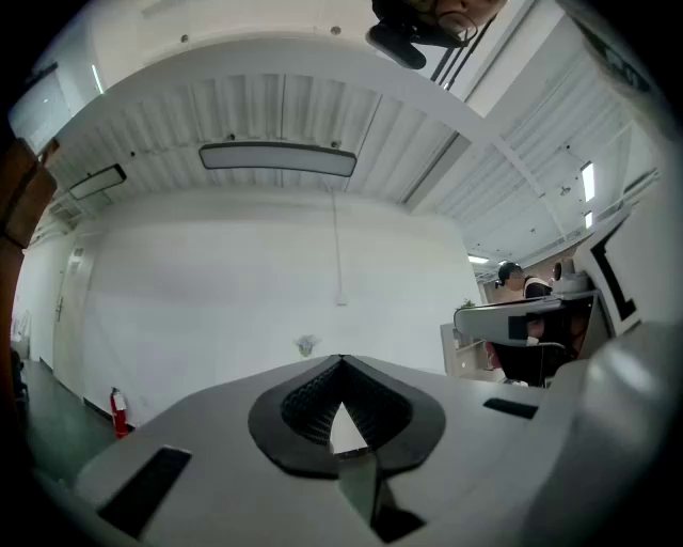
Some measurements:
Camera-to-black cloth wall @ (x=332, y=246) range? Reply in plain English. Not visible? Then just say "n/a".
n/a

Do you see a white curved wall anywhere? Yes or no?
Yes

What is the true 3D distance from the surface at (x=224, y=337) to the surface at (x=476, y=322)? Reply in plain English.
The vector from the surface at (x=224, y=337) to the surface at (x=476, y=322) has a length of 138.8 cm.

